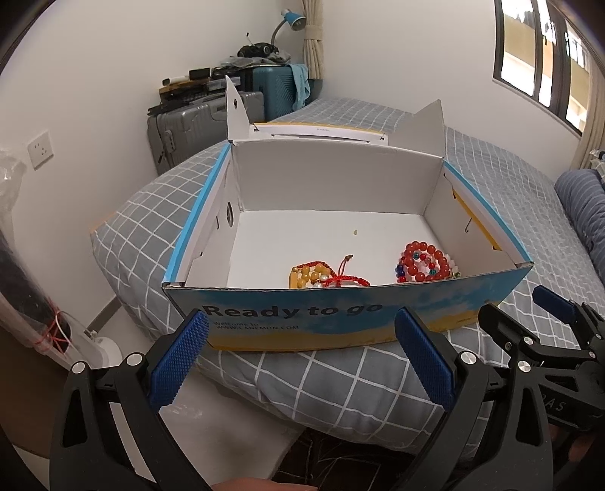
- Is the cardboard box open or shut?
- Open at the top
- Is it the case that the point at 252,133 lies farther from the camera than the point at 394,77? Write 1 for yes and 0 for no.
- 0
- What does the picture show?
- An open cardboard box holding beaded bracelets sits on a bed with a grey checked cover, with gripper jaws in front and suitcases behind.
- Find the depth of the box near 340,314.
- 0.159m.
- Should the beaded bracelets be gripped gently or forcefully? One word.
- Gently
